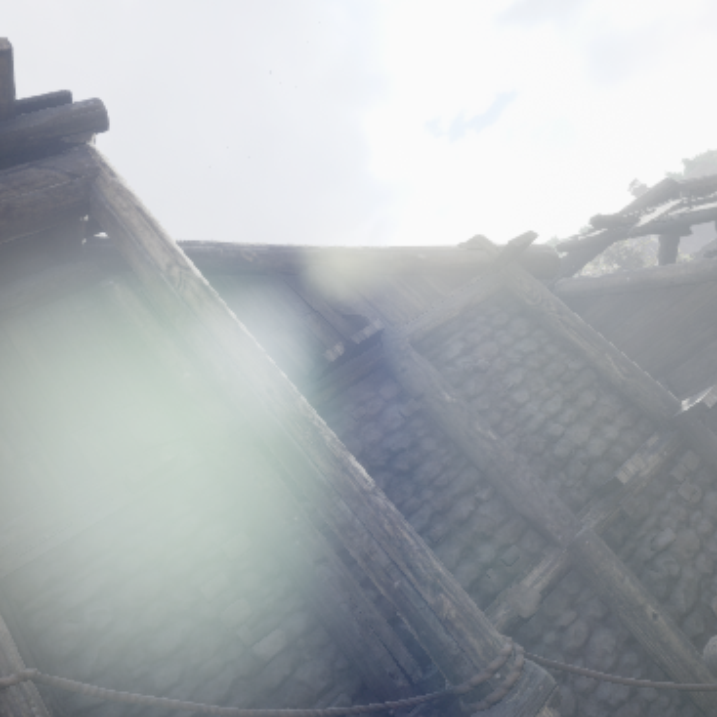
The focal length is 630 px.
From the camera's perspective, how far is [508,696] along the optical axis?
12.9 ft

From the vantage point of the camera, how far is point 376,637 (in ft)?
19.5

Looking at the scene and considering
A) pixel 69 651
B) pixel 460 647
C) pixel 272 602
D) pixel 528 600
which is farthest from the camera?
pixel 528 600

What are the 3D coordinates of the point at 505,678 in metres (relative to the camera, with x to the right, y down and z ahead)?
(0.82, 1.83, 3.91)

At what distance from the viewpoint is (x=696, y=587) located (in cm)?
722

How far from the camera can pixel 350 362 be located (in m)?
7.36

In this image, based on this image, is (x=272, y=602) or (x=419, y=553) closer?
(x=419, y=553)

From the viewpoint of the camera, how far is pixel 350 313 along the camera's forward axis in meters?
7.73

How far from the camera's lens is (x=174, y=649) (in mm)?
5460

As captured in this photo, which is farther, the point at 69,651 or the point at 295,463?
the point at 69,651

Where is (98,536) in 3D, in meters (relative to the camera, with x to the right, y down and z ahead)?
(-2.40, 1.60, 5.71)

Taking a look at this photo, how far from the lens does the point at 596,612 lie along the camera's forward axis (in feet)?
22.2

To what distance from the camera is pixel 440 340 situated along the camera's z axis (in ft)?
26.5

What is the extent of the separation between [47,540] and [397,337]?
14.2 feet

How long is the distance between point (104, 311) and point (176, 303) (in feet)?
8.65

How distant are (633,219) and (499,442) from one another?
6476 millimetres

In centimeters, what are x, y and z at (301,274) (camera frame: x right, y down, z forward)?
(-76, -110, 795)

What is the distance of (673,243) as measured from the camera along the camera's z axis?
15.5 metres

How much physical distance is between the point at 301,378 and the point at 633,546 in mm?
4019

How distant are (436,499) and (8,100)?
5.53 meters

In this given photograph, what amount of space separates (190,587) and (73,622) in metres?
1.00

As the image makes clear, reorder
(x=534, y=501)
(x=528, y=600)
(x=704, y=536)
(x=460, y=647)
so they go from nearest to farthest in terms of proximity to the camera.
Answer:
(x=460, y=647) → (x=528, y=600) → (x=534, y=501) → (x=704, y=536)

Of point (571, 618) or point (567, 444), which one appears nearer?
point (571, 618)
